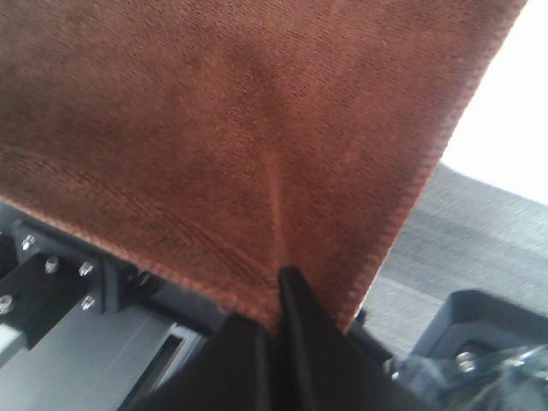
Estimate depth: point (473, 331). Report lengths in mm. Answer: around 219 millimeters
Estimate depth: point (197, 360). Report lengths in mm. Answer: around 74 millimeters
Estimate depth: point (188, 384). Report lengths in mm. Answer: around 66 millimeters
